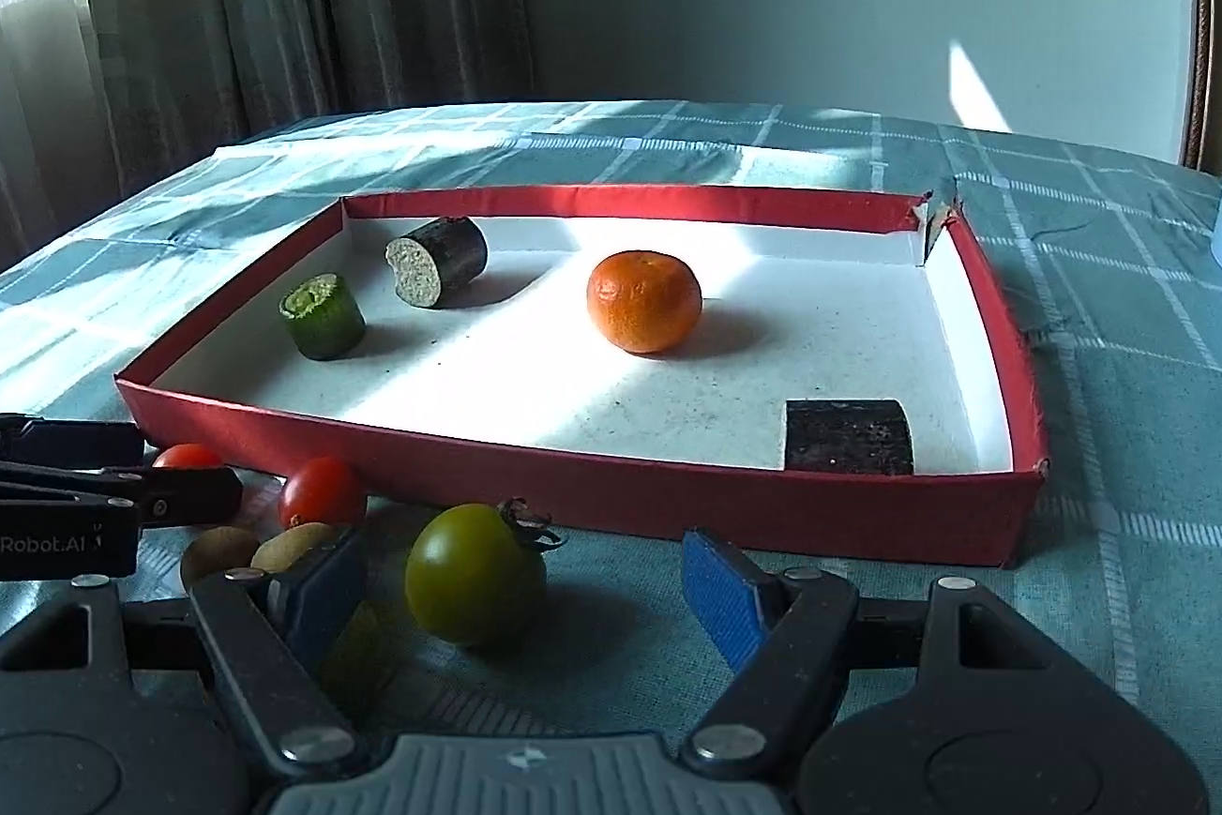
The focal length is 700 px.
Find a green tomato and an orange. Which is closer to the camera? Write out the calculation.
Green tomato: at (476, 581), depth: about 13.4 cm
Orange: at (643, 297), depth: about 25.0 cm
Depths: 13.4 < 25.0
Closer to the camera: green tomato
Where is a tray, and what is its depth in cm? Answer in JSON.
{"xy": [487, 399], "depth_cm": 25.6}
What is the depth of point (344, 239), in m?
0.382
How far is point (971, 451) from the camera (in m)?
0.193
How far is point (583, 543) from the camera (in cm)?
19.2
